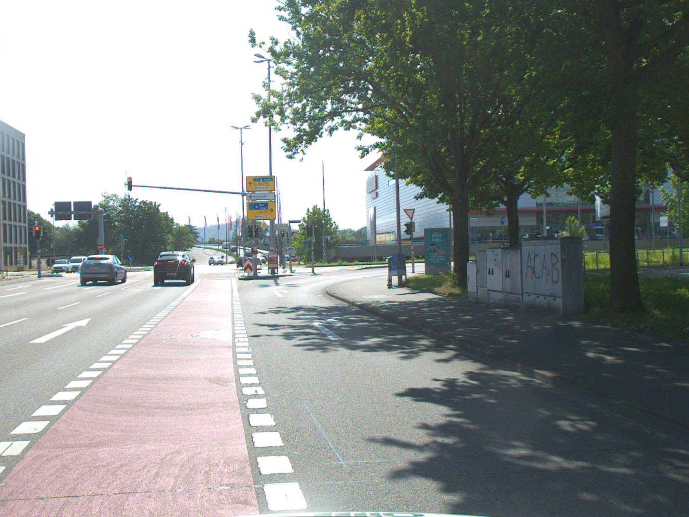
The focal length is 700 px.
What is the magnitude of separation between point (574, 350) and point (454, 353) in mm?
1776

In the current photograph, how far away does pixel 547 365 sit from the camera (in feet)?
29.4

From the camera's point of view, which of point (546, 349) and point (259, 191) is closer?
point (546, 349)

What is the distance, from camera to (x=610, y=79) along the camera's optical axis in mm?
13091

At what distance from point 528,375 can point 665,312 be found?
5.49m

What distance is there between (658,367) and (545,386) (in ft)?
5.57

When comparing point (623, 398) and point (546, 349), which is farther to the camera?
point (546, 349)

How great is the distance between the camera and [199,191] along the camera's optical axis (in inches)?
1820

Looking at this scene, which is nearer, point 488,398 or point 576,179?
point 488,398

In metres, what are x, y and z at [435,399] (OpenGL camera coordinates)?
(0.97, -1.43, -7.41)

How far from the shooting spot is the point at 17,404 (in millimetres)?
7138

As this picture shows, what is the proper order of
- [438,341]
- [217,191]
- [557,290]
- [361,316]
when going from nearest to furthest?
[438,341], [557,290], [361,316], [217,191]

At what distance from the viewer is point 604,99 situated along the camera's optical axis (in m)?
12.4

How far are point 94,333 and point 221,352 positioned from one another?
13.4ft

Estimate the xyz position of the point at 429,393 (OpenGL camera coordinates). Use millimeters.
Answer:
(962, -1462, -7939)

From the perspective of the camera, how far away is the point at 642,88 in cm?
1425

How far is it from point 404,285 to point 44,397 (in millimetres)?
22191

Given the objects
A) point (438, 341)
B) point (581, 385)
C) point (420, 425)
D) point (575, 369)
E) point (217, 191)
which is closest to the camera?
point (420, 425)

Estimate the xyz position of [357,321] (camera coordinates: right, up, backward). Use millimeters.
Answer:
(306, -1407, -16397)

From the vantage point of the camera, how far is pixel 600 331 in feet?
39.7

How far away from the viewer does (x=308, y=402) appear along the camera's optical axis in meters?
7.40

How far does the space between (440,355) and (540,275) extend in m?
6.08

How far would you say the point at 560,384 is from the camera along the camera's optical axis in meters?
8.23
